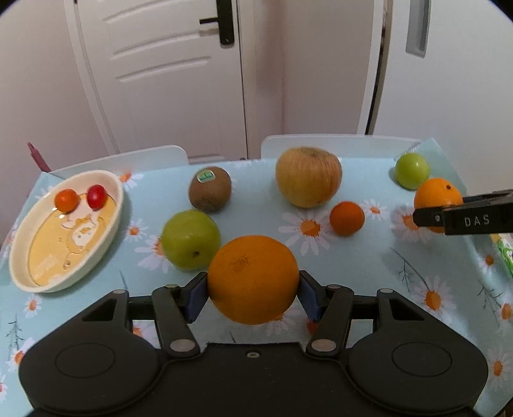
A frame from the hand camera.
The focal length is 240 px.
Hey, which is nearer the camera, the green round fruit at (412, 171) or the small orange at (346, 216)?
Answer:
the small orange
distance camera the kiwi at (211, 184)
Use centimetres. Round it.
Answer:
25 cm
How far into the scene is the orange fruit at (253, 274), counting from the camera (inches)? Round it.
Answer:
5 in
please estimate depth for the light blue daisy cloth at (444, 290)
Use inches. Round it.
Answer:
7 in
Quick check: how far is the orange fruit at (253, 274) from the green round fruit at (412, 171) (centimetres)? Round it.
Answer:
28 cm
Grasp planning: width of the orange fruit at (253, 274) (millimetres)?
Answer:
52 mm
